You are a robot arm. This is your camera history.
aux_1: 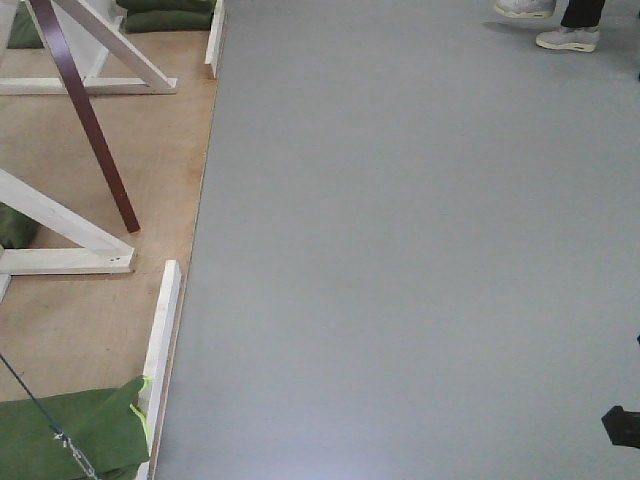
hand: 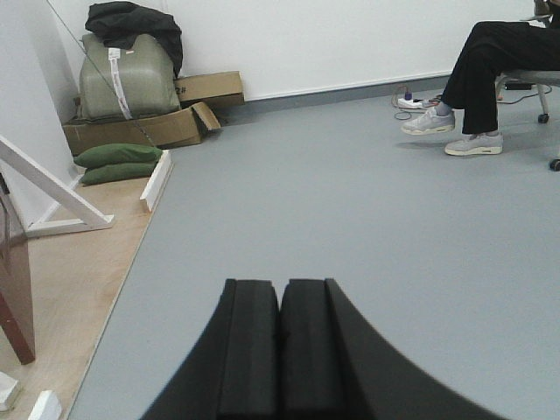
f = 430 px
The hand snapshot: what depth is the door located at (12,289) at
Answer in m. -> 1.37
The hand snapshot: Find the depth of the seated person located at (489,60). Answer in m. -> 2.08
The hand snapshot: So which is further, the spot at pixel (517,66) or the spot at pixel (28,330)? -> spot at pixel (517,66)
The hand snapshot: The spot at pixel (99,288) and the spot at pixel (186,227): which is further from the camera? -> spot at pixel (186,227)
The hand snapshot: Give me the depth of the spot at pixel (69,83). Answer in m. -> 3.19
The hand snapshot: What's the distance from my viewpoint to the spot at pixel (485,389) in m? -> 1.08
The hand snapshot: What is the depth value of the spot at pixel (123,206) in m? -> 2.21
